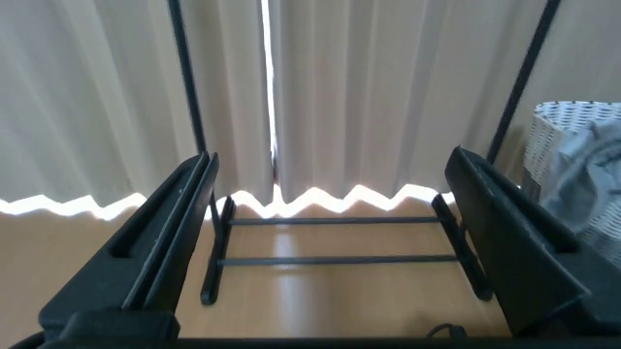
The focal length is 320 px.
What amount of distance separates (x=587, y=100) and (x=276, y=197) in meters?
1.001

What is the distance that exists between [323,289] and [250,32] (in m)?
0.693

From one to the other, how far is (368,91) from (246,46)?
14.19 inches

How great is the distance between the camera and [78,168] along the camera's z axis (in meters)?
1.017

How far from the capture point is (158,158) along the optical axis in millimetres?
1019

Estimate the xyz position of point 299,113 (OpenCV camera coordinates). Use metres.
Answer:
(-0.025, -0.175, 0.935)

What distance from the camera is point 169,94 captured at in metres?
0.898

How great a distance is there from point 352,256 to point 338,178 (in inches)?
10.34

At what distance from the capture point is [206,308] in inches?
31.91

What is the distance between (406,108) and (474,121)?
24.3 centimetres

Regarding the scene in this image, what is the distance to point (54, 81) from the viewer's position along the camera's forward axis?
855 mm

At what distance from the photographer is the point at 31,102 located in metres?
0.881

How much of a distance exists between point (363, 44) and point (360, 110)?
191mm

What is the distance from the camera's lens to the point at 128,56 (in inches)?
31.64

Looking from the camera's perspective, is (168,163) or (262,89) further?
(168,163)

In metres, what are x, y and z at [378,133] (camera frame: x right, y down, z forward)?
(0.222, -0.124, 0.989)

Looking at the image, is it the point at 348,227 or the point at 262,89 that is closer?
the point at 262,89

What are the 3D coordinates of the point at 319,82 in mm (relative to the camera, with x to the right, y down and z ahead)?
(33, -252, 883)

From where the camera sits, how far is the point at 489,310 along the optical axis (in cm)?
80.8

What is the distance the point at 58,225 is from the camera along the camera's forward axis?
1.054m
